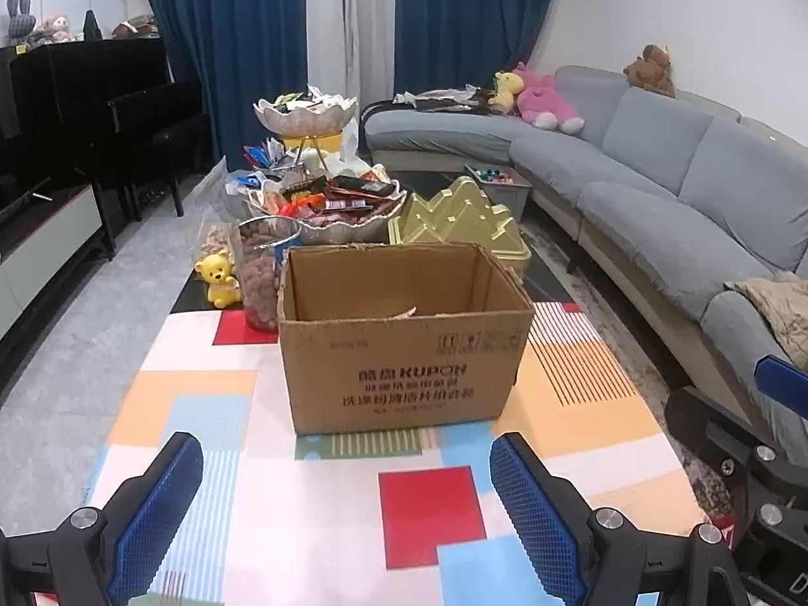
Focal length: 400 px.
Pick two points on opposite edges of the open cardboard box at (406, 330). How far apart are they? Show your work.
Actual size ≈ 20.4 cm
Opposite edges: (403, 245), (410, 428)
Apparent size = sqrt((410 - 403)^2 + (428 - 245)^2) = 183 px
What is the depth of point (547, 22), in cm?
198.0
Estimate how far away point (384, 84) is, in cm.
234.4
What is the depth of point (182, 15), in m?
1.88
